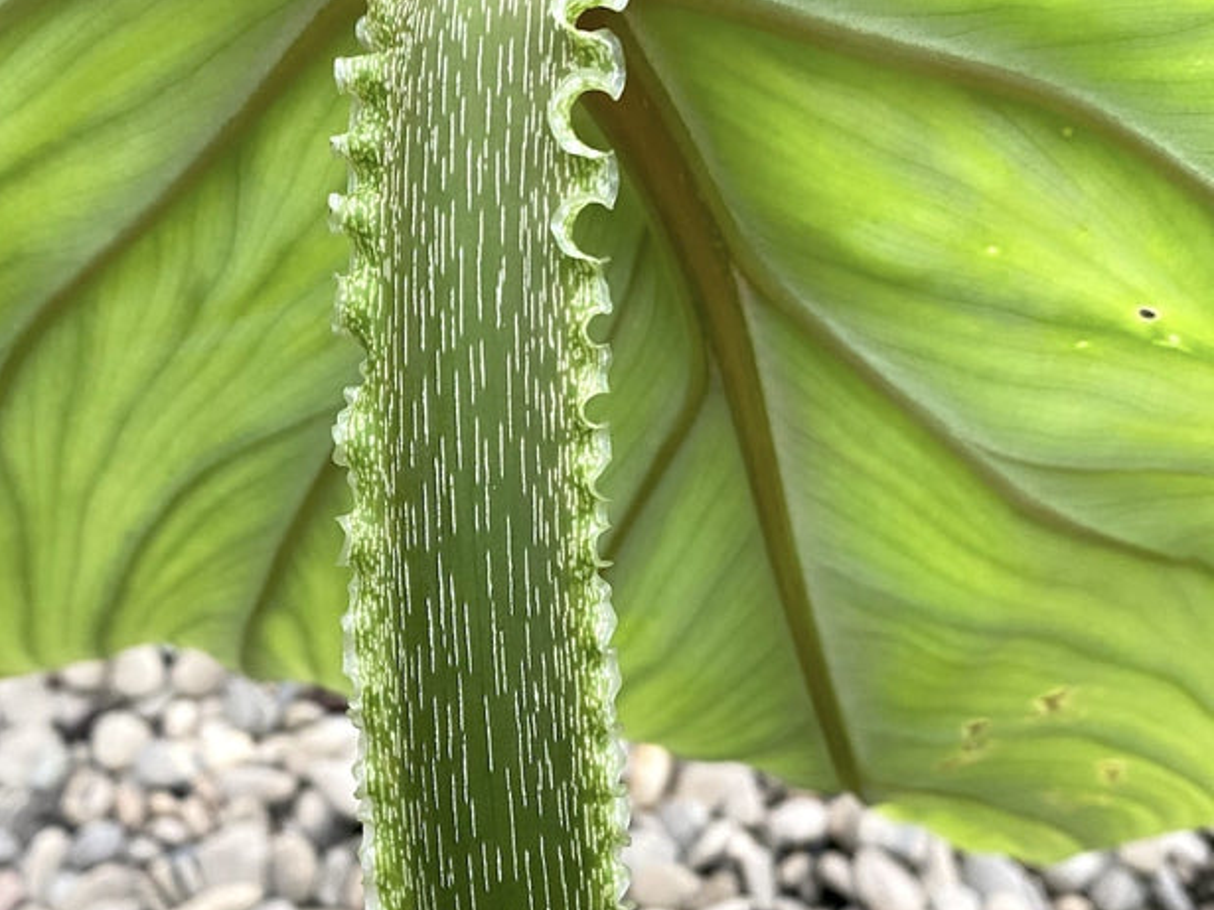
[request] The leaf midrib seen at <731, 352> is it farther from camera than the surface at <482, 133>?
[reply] yes
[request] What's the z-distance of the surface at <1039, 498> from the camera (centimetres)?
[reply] 35.8 centimetres
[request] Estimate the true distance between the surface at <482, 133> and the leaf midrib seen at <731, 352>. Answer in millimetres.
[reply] 115 millimetres
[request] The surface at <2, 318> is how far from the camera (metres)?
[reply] 0.351 metres
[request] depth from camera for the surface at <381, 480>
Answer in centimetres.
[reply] 24.5 centimetres
